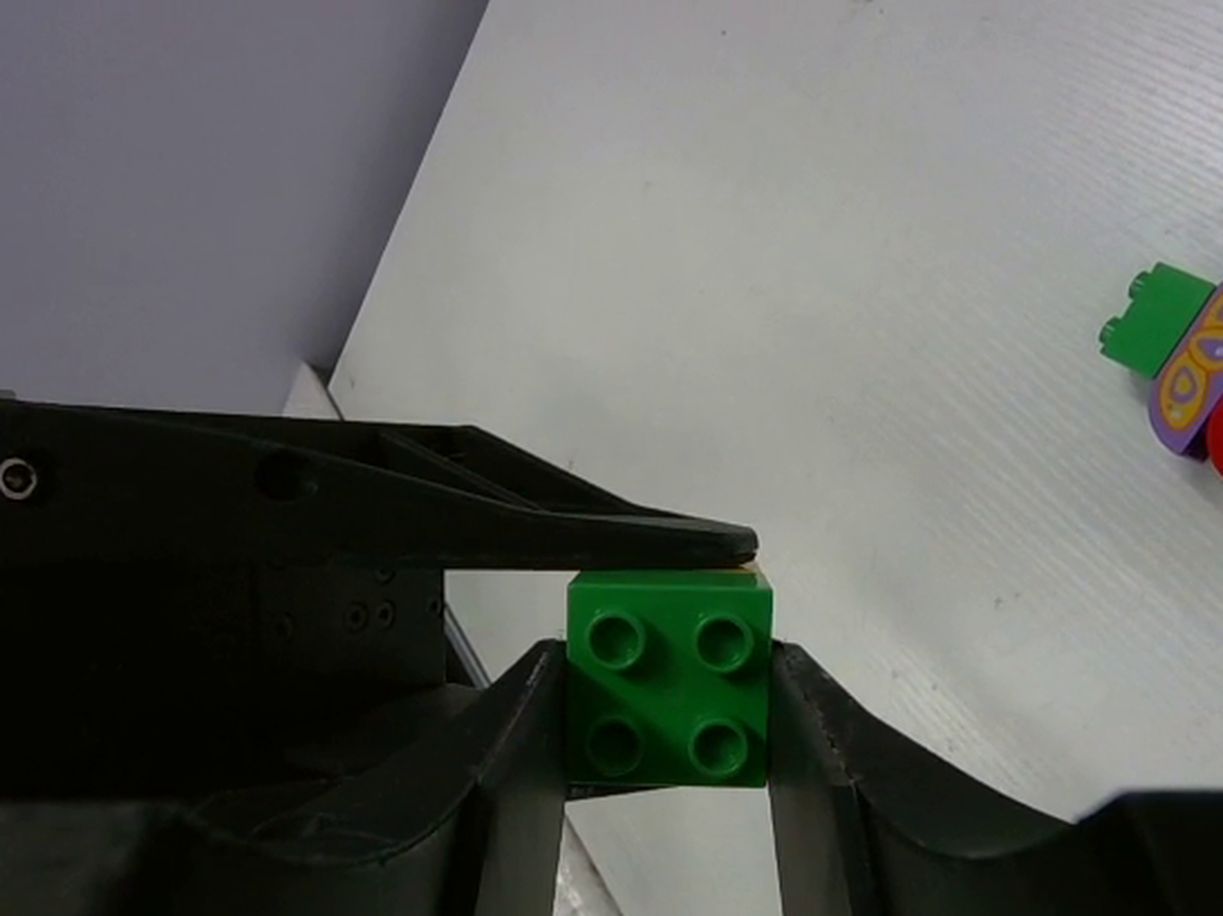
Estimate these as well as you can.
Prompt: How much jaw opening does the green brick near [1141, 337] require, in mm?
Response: About 18mm, judging by the image.

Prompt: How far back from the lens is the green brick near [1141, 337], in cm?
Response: It's about 27cm away.

